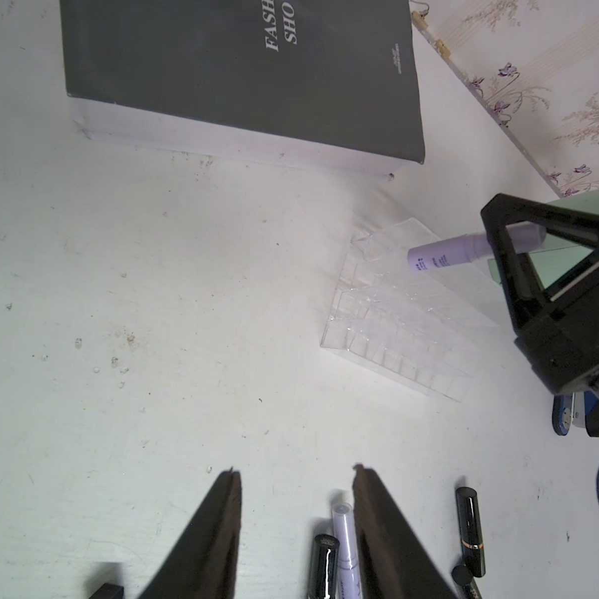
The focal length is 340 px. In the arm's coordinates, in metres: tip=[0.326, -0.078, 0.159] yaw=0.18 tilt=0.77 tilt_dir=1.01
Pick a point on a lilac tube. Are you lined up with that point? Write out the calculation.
Lilac tube: at (457, 250)
Where the gripper would land if lowered vertically: (173, 392)
Gap right in the picture ≈ 0.156 m
Gap up in the picture ≈ 0.086 m
Picture right, in the arm's axes = (cos(yaw), sin(yaw)) = (cos(0.18), sin(0.18)) = (0.984, 0.179)
Picture up, in the arm's axes = (-sin(yaw), cos(yaw)) = (-0.179, 0.984)
Move = gap right · picture right + gap up · picture up = 0.156 · (0.984, 0.179) + 0.086 · (-0.179, 0.984) = (0.138, 0.113) m
Goal = tip + move = (0.326, -0.078) + (0.138, 0.113) = (0.464, 0.035) m
Distance to move = √(0.138² + 0.113²) = 0.178 m
Lined up (within 0.02 m)? 0.178 ≥ 0.02, so no
